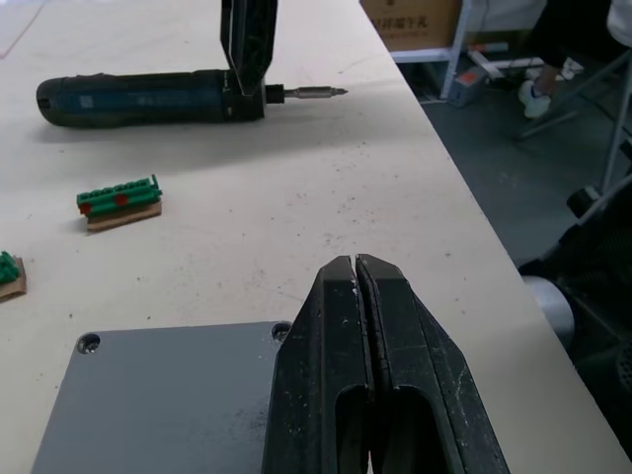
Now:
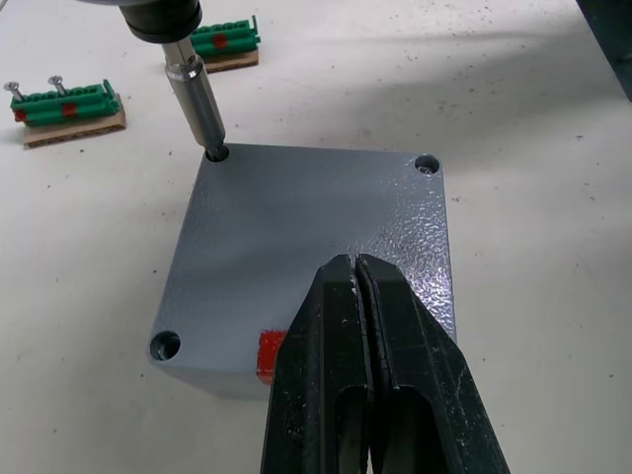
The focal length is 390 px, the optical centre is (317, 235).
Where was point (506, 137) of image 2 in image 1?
hidden
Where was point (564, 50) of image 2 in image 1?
[430, 176]
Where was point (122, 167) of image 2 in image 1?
[19, 335]
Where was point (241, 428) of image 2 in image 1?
out of view
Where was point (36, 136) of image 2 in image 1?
out of view
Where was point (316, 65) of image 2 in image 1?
[215, 211]
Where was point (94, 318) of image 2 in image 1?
out of view
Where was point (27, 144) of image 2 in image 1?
out of view
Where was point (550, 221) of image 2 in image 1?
hidden
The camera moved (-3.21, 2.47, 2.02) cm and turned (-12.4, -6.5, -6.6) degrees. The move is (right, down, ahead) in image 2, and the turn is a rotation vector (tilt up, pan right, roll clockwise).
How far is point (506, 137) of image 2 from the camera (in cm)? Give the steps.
Same point in image 1: hidden, so can't triangulate
Estimated depth ≈ 20.5 cm
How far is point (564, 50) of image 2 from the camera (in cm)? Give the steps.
Same point in image 1: (430, 176)
Lens distortion: small
Without the rotation = (430, 176) rotated by (12.4, 6.5, 6.6) degrees = (500, 99)
Parallax in x = 500 - 564 = -64 px
Pixels from centre = 500 - 317 = 183 px
Depth = (focal length * move right - pixels from centre * move ahead) / parallax = (390 * (-3.21) - 183 * 2.02) / (-64) = (-1251.9 - 369.66) / (-64) = -1621.56 / (-64) = 25.3 cm
